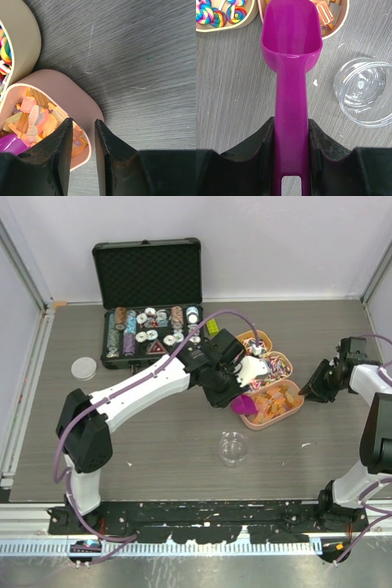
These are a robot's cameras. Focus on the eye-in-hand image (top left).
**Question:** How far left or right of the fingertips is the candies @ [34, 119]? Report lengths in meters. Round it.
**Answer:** Left 0.06 m.

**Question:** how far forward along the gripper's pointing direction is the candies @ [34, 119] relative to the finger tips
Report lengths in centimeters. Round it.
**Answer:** Approx. 3 cm.

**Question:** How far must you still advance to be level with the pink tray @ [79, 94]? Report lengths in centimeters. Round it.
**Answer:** Approx. 3 cm.

